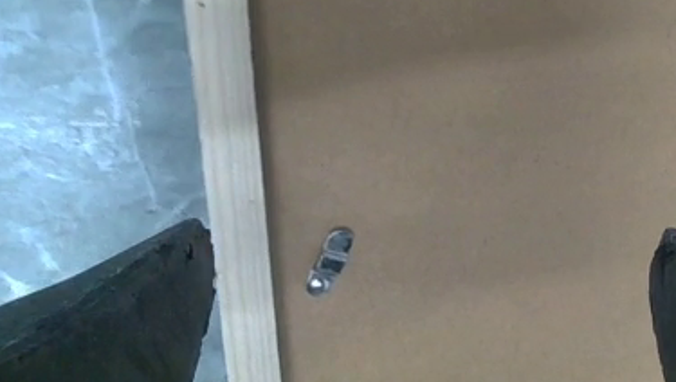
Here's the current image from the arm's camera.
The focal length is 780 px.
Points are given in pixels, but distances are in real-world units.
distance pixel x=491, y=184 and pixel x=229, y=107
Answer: 0.085 m
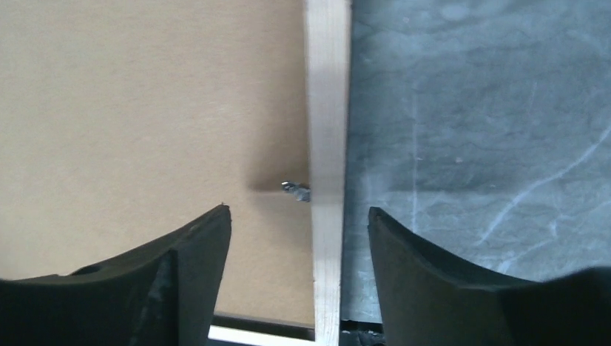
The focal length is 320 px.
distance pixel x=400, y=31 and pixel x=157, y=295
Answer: 0.122 m
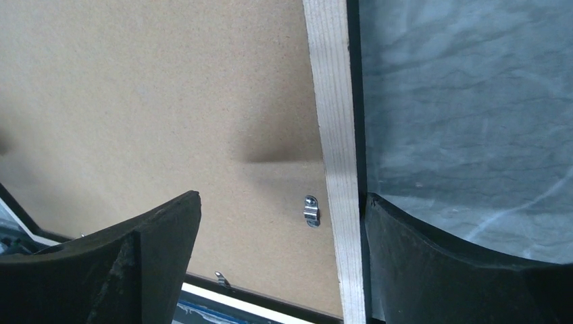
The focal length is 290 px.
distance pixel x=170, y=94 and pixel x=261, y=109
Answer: 0.061 m
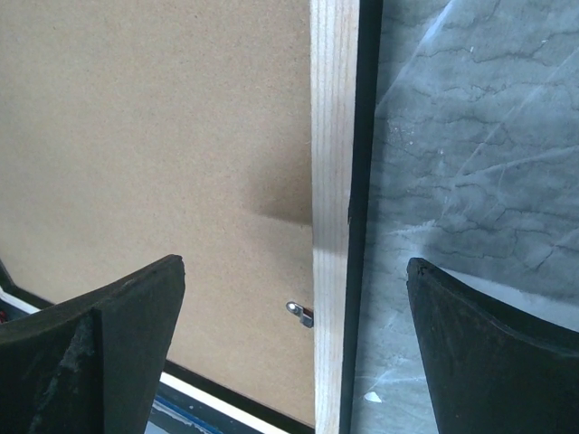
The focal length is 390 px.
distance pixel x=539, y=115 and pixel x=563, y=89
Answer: 0.009 m
